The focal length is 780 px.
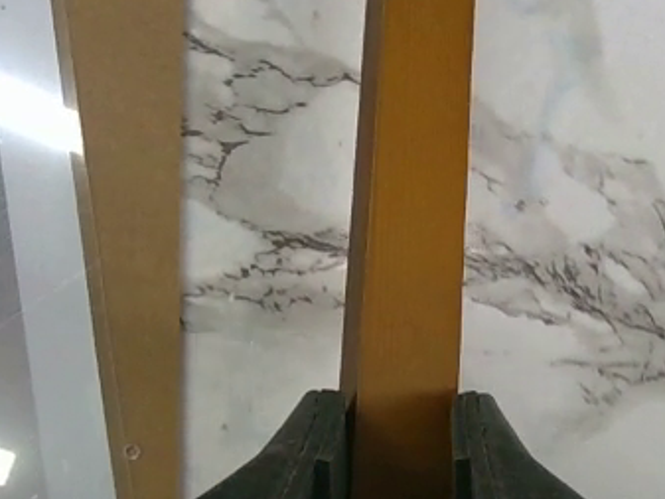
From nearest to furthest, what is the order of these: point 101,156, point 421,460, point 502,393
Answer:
point 421,460, point 101,156, point 502,393

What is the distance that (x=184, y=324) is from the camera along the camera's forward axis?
0.221 metres

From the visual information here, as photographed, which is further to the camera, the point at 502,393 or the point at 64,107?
the point at 502,393

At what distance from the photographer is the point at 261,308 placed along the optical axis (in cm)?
22.5

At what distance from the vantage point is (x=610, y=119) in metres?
0.242

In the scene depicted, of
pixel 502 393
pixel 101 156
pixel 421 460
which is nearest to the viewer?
pixel 421 460

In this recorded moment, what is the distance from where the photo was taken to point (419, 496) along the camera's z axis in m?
0.126

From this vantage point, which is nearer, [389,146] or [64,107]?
[389,146]

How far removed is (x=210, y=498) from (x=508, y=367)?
0.526 ft

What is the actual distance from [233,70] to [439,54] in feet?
0.300

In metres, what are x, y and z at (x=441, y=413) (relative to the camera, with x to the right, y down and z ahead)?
(0.019, 0.028, 0.130)

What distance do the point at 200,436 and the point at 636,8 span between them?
18.8 cm

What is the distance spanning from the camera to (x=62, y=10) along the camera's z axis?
21.3 cm

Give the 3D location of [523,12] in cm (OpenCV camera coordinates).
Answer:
(5.9, -7.2, 23.7)

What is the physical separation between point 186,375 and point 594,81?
153 mm

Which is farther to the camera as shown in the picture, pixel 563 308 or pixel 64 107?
pixel 563 308

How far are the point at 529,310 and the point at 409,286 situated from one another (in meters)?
0.114

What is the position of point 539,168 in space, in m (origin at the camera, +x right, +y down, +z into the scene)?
(0.065, -0.025, 0.238)

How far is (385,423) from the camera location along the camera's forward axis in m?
0.128

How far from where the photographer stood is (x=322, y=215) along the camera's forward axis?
0.227m

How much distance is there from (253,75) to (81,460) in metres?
0.116

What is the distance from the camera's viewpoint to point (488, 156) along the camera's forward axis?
23.6cm

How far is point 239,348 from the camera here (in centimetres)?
22.4
